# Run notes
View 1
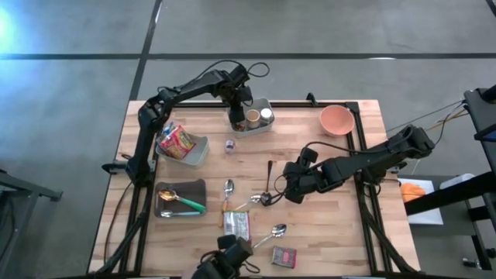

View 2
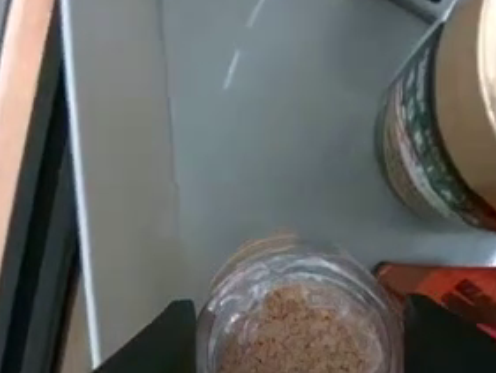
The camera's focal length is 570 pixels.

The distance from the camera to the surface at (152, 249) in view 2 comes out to 151mm.
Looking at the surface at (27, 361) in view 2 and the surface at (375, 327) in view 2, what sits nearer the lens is the surface at (375, 327) in view 2.
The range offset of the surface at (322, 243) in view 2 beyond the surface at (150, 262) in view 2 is 41mm.
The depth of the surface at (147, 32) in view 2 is 172mm.
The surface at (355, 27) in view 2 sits 189mm from the camera.
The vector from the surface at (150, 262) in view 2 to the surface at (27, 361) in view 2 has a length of 64mm.
